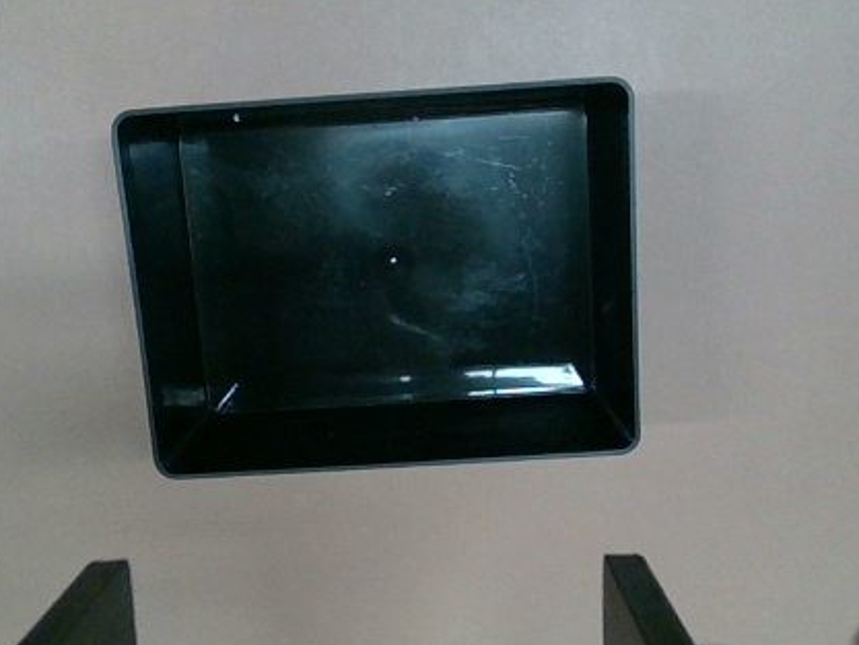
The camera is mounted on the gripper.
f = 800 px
The distance separating the black box located at [373, 446] from the fingertips is 37.4 cm.
